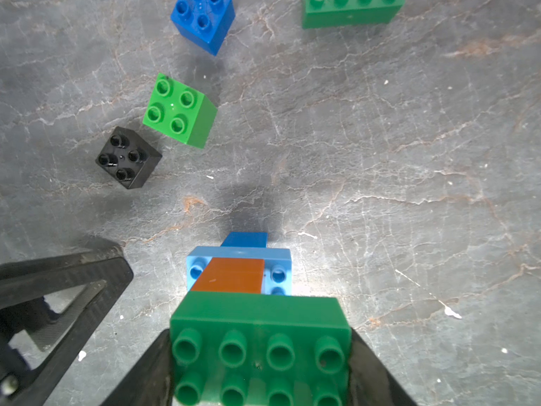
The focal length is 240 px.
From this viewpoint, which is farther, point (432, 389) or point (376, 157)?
point (432, 389)

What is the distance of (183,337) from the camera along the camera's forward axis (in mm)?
78

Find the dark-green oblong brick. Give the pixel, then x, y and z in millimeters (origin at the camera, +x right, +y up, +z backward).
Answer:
(258,310), at (-5, -37, -87)

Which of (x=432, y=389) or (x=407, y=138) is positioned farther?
(x=432, y=389)

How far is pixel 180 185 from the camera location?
19.2 cm

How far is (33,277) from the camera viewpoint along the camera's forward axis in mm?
109

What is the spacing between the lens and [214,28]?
0.525 ft

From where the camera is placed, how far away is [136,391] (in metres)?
0.062

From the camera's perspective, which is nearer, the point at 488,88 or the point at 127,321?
the point at 488,88

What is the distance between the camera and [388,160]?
0.191 metres

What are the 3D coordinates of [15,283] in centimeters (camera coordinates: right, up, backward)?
(-11.9, -3.5, -10.4)

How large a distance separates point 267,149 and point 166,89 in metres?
0.081

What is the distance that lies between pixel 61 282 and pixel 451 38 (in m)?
0.290

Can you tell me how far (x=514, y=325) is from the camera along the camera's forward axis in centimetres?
20.8

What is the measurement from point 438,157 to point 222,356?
0.201 m

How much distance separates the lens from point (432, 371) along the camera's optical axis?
21.3 cm

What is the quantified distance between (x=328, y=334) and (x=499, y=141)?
0.206 metres

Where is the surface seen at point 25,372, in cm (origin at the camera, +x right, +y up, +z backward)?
(-11.7, -7.6, -10.6)
